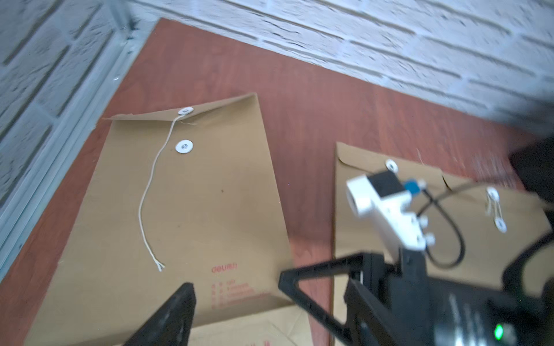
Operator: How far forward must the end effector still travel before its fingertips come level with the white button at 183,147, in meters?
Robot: 0.244m
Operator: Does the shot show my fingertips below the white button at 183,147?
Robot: yes
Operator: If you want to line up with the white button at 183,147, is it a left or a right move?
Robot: left
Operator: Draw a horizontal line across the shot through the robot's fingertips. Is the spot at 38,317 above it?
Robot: no
